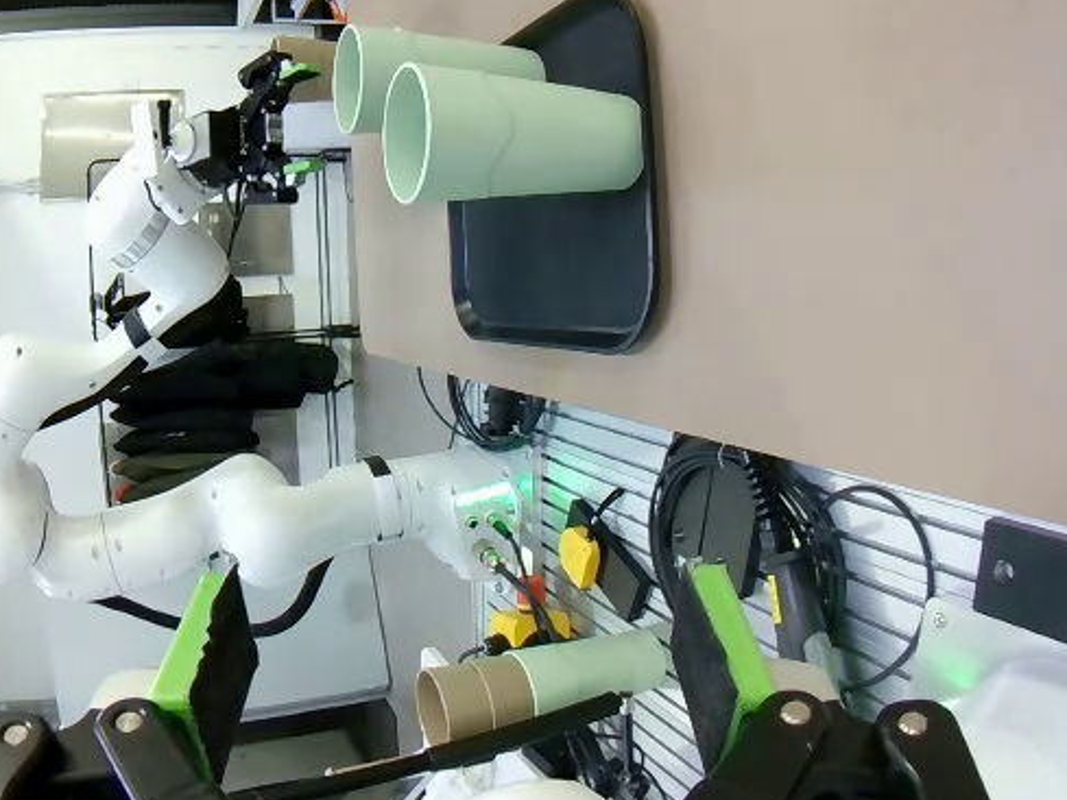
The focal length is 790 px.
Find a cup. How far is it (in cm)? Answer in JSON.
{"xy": [470, 136], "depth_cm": 44.1}
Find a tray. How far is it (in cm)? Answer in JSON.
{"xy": [553, 271], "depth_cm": 63.4}
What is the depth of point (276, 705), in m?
4.527
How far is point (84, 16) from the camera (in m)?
3.727
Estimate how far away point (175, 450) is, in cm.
374.0
